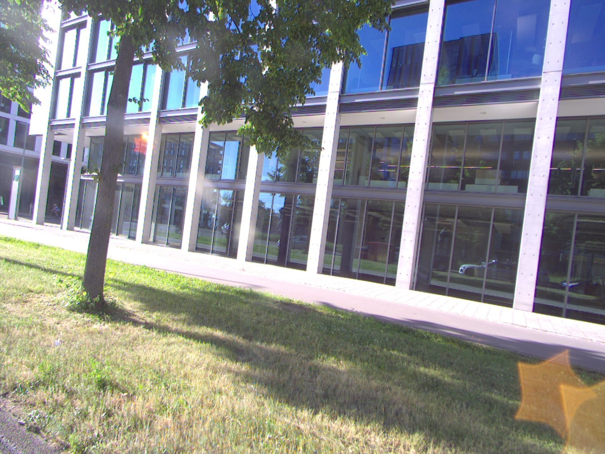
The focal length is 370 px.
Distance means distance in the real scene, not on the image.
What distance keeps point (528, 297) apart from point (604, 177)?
14.1m

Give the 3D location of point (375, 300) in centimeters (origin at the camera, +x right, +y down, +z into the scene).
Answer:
(208, 201, 1068)

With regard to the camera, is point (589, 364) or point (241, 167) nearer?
point (589, 364)

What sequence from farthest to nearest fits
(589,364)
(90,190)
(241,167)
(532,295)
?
(90,190) > (241,167) > (532,295) > (589,364)

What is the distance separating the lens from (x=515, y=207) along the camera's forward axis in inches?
548

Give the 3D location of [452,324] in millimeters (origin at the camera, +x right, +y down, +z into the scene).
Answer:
(3377, 2129, 8516)

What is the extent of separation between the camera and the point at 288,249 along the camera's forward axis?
726 inches

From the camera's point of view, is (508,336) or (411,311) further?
(411,311)

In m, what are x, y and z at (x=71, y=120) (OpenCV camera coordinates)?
(-16.11, -7.15, 25.58)

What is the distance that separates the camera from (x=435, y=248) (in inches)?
596

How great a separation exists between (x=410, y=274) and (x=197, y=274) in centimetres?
748

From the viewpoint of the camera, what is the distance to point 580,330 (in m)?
9.77

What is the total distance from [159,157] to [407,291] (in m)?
15.7

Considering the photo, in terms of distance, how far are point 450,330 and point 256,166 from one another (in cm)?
1183

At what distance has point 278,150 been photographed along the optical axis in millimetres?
6806

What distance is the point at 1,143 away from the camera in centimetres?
4071

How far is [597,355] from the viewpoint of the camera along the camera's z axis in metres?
7.33

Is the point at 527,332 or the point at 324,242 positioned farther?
the point at 324,242

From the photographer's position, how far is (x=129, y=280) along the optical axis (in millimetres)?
8263

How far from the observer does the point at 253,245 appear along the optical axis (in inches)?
697

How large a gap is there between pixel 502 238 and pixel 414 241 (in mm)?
3395

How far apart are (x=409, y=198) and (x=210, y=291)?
8.35 meters

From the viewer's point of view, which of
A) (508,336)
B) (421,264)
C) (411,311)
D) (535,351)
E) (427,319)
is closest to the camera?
(535,351)
